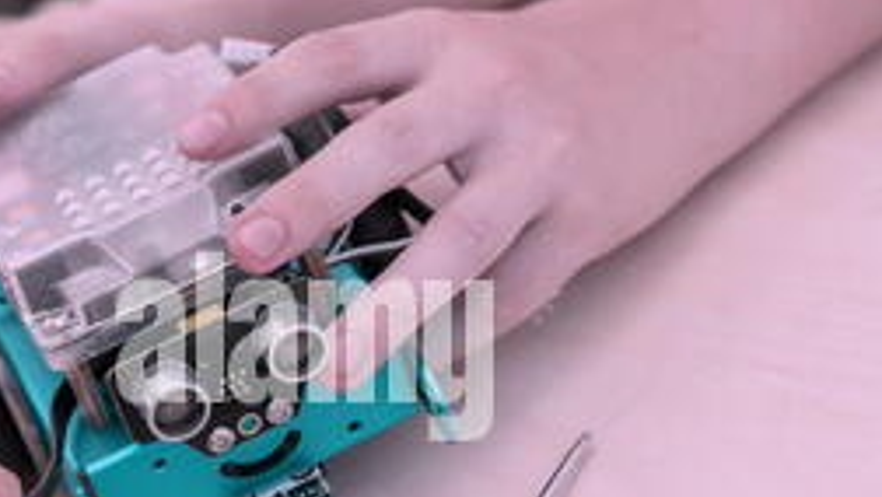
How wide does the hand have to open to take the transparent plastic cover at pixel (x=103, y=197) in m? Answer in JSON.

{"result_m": 0.078}

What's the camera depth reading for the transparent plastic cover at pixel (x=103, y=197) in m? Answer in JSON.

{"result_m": 0.561}

